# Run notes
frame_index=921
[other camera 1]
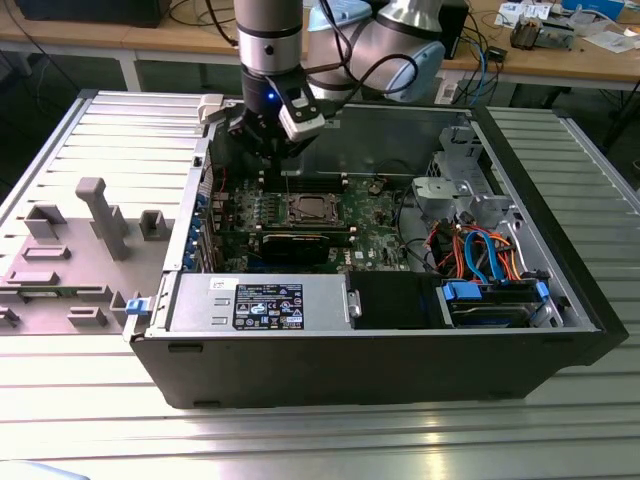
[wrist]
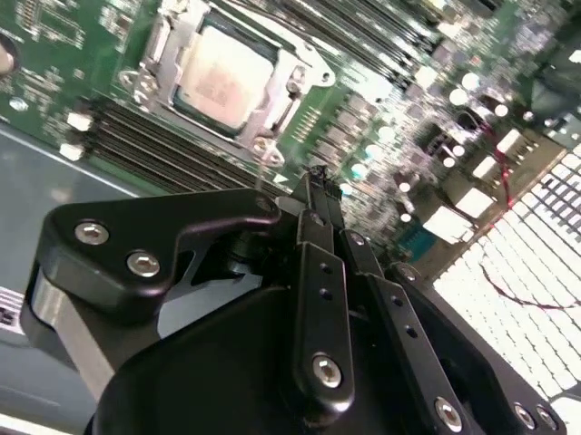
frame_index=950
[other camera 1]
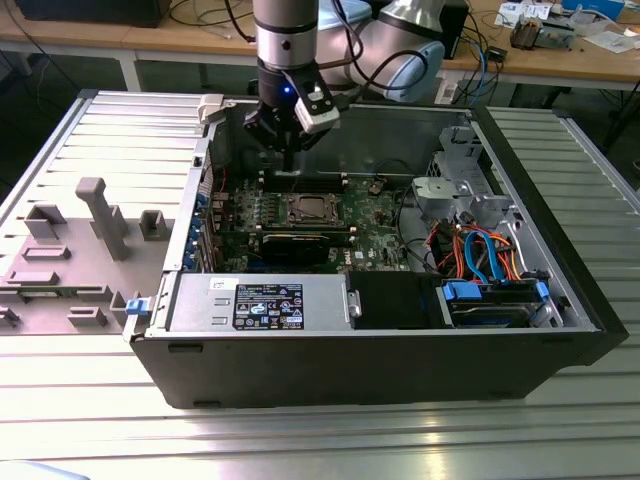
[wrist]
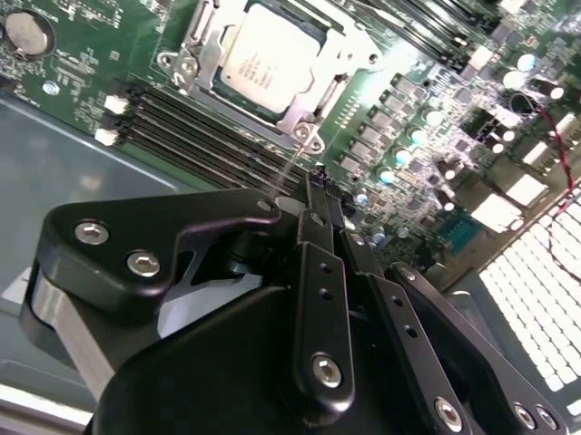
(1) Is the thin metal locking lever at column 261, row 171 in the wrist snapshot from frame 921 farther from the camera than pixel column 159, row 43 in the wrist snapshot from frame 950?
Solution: yep
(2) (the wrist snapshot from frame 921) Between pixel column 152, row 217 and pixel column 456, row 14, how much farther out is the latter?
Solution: about 0.092 m
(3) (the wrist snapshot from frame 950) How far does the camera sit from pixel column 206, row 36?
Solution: about 0.178 m
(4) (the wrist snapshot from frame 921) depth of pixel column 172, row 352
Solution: about 0.062 m
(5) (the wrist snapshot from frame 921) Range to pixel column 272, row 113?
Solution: about 0.200 m
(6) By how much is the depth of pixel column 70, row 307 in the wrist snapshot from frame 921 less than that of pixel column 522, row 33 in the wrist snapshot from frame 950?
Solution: 0.110 m
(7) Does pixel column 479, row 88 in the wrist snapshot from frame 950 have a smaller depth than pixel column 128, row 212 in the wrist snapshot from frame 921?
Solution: nope
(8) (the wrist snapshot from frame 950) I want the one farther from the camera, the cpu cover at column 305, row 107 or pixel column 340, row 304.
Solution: the cpu cover at column 305, row 107
